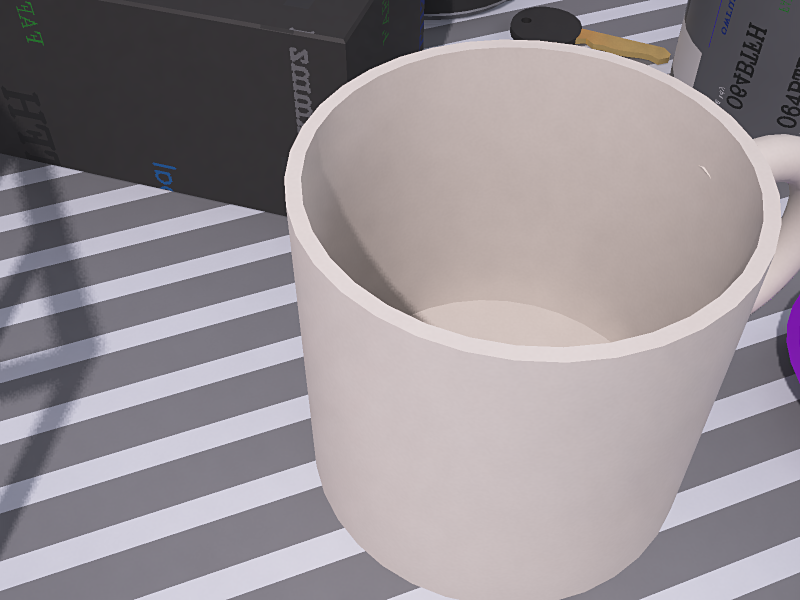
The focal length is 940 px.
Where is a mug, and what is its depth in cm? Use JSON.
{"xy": [523, 253], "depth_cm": 24.4}
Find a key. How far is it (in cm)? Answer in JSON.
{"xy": [573, 33], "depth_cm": 35.1}
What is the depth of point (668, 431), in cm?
16.8
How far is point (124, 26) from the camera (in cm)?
25.3
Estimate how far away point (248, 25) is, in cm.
24.0
